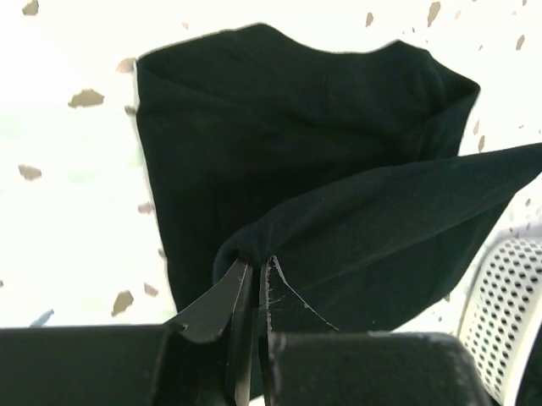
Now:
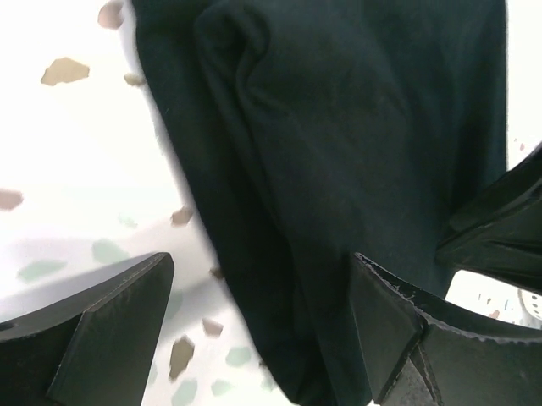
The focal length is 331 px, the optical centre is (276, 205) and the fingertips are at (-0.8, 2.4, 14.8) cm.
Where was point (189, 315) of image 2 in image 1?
[135, 277]
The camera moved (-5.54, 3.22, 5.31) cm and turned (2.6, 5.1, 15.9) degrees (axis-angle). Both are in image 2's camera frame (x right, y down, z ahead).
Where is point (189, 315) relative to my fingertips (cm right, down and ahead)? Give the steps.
Same point in image 1: (135, 277)
Lens distortion: small
Without the rotation = (135, 277) rotated by (-2.6, -5.1, -15.9) degrees = (126, 338)
Disparity in x = 126 − 189 = -63 px
Pixels from centre = 126 − 276 = -150 px
Depth = (focal length × move right − pixels from centre × move ahead) / disparity = (331 × (-5.54) − (-150) × 5.31) / (-63) = (-1833.74 − (-796.5)) / (-63) = -1037.24 / (-63) = 16.5 cm
Right of the camera = (x − centre x) × depth / focal length = (189 − 276) × 16.5 / 331 = -4.3 cm
Down from the camera = (y − centre y) × depth / focal length = (315 − 205) × 16.5 / 331 = 5.5 cm
From the fingertips = (right, down, depth) − fingertips = (-4.3, 5.5, 16.5) − (-0.8, 2.4, 14.8) = (-3.5, 3.1, 1.7) cm
Would the fingertips close on that exact spot? no
